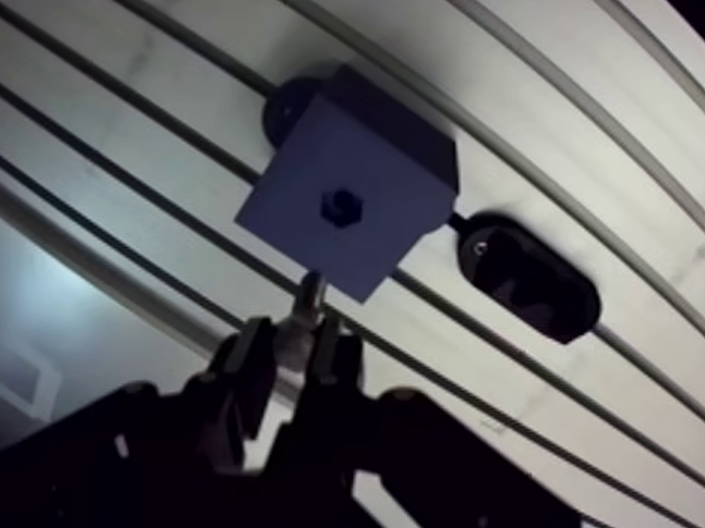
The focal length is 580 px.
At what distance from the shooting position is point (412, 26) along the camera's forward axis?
0.275 metres

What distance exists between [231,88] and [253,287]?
13.0cm

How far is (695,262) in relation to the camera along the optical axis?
1.031 ft

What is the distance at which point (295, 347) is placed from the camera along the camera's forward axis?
0.573 ft

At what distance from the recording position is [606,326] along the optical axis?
348mm

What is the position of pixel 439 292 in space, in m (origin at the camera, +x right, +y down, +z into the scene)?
(0.053, 0.018, 0.352)

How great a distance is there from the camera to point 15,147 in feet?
1.117

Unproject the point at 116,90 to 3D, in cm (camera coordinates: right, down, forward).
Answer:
(-14.5, -10.5, 31.6)

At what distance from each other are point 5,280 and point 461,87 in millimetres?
356

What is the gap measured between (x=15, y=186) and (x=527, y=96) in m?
0.343

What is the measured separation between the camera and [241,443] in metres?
0.138

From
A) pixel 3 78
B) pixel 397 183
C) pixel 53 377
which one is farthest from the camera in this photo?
pixel 53 377

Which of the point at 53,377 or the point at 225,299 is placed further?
the point at 53,377

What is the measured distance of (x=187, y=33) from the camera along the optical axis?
0.979 feet

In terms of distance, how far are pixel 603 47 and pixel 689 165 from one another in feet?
0.286

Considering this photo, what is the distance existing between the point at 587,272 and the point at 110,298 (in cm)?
31.6

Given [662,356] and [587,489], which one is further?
[587,489]

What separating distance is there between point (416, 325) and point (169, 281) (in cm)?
17.0

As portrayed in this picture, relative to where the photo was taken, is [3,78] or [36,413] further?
[36,413]

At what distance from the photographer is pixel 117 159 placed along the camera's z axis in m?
0.335

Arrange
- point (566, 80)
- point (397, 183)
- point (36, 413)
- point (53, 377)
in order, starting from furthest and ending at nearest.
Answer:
point (36, 413) → point (53, 377) → point (566, 80) → point (397, 183)

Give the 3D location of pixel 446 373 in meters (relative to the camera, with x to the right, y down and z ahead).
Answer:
(0.064, 0.075, 0.384)

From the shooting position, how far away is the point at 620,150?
289 millimetres
